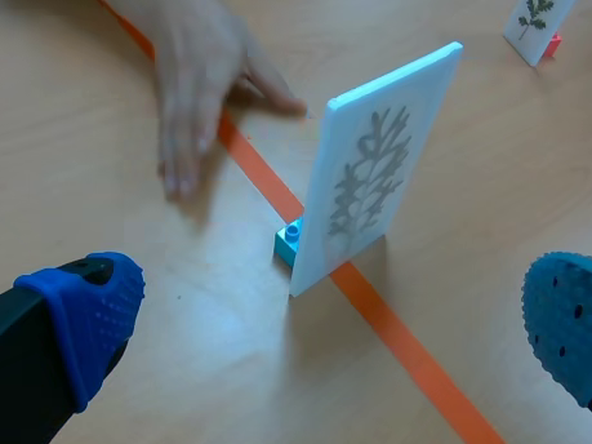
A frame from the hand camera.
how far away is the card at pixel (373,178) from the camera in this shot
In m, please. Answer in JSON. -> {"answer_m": 0.275}
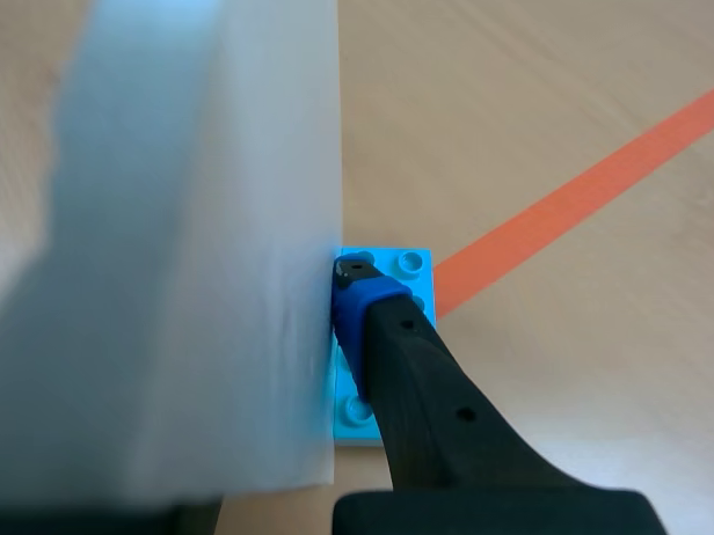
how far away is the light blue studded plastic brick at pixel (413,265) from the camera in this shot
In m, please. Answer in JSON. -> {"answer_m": 0.167}
